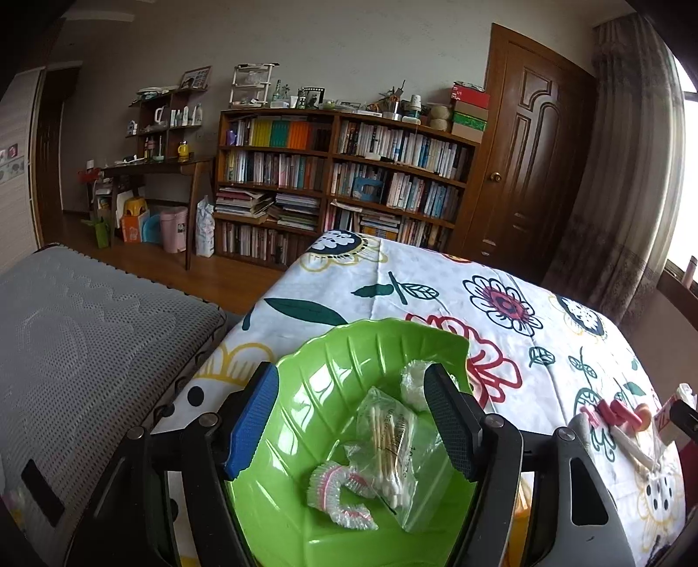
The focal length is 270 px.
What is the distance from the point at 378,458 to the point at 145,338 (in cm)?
72.4

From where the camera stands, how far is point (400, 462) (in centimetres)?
15.4

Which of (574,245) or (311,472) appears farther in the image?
(574,245)

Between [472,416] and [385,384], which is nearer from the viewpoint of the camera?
[472,416]

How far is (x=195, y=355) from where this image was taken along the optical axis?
623mm

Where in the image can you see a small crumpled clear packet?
(412,384)

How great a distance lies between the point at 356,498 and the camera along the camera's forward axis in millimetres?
142

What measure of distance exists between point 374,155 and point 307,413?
4.932ft

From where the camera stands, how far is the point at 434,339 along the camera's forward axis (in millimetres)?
247

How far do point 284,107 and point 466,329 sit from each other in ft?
5.41

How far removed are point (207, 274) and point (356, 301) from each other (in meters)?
1.61

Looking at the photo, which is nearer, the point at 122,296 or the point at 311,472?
the point at 311,472

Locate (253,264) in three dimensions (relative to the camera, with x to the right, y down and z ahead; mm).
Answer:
(-691, -221, 1826)

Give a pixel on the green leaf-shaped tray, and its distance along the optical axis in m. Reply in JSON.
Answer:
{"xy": [306, 393], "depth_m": 0.197}

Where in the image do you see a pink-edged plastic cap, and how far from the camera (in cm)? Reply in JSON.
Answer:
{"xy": [338, 491], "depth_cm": 14.0}

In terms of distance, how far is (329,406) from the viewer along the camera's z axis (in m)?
0.20

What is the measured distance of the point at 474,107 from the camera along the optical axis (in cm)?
111.4

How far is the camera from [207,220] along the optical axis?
5.420 ft

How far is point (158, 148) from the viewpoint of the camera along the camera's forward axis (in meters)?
1.56

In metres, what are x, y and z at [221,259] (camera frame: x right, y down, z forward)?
(-0.947, -0.263, 1.808)
